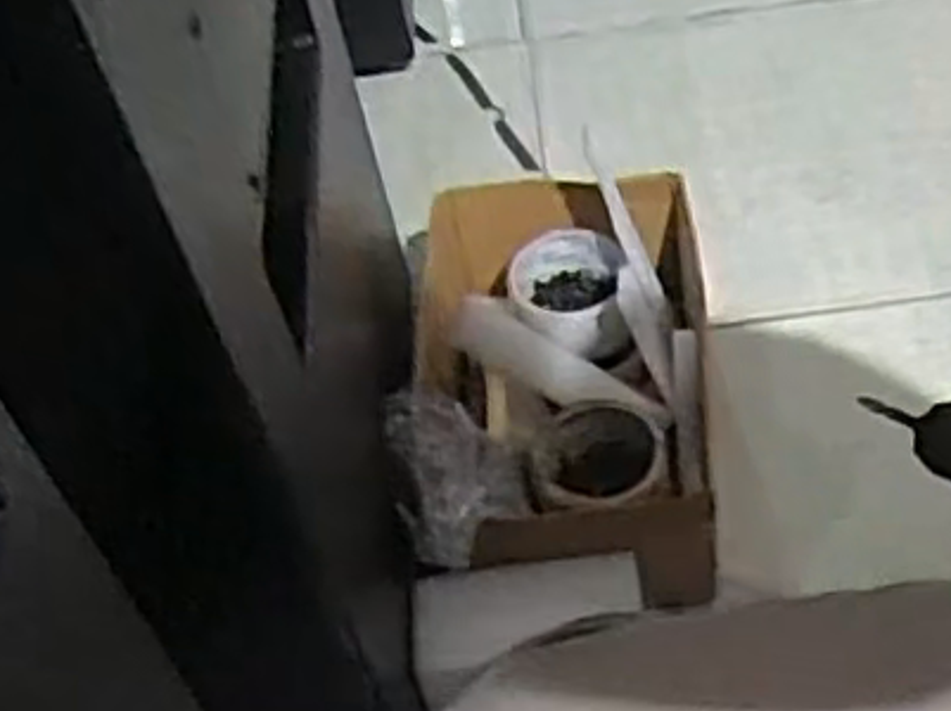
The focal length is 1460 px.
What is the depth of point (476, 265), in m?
0.94
